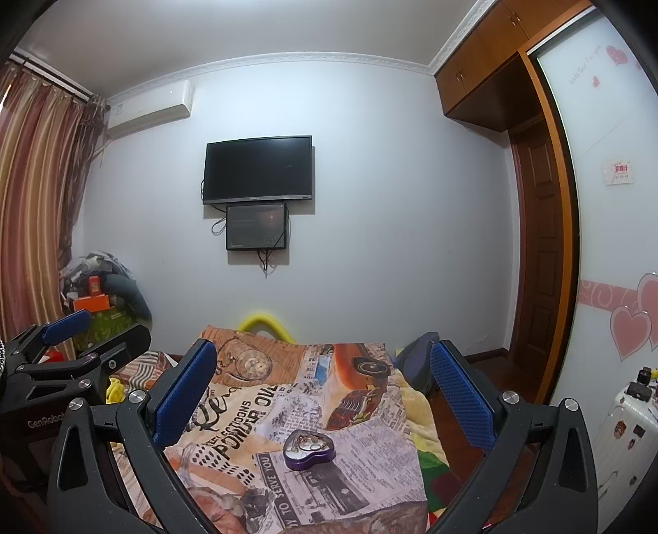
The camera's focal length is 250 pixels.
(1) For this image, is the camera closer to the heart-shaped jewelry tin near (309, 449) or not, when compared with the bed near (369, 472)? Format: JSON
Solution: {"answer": false}
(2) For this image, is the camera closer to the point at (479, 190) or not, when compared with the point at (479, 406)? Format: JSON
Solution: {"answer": false}
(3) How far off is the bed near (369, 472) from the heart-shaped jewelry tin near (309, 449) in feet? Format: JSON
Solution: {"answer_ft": 0.4}
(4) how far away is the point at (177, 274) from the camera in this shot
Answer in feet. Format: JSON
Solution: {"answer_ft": 5.3}
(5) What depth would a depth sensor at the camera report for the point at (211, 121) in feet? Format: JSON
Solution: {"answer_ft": 5.0}
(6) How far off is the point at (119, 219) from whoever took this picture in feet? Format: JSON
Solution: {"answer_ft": 5.0}
